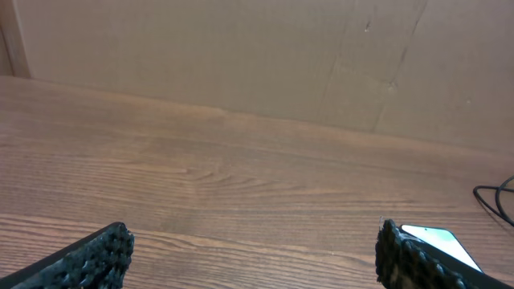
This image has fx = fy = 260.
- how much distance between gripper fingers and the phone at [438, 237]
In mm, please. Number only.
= 361
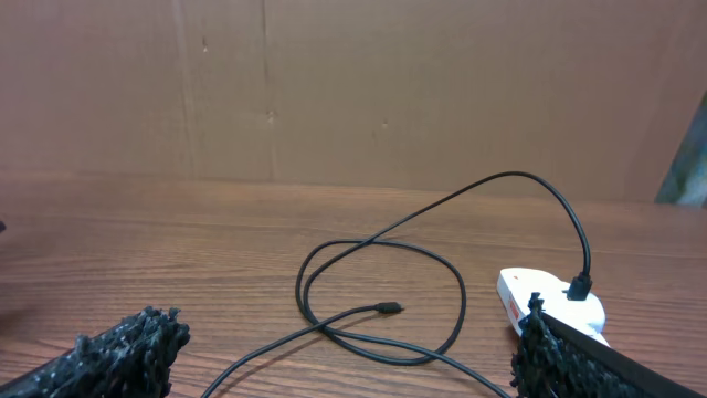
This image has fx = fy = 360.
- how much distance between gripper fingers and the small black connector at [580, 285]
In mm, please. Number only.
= 273
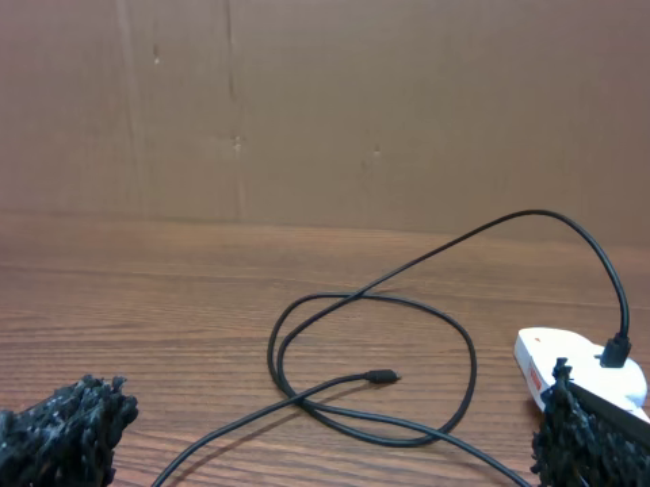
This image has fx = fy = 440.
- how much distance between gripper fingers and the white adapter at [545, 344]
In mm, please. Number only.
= 321
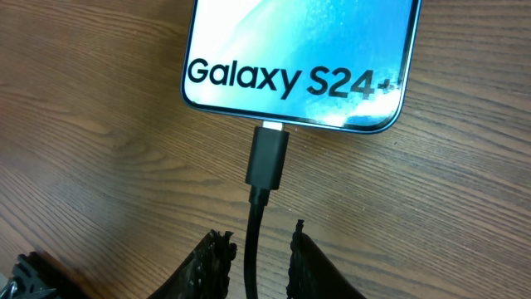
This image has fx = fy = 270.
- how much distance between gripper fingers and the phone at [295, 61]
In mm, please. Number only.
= 65
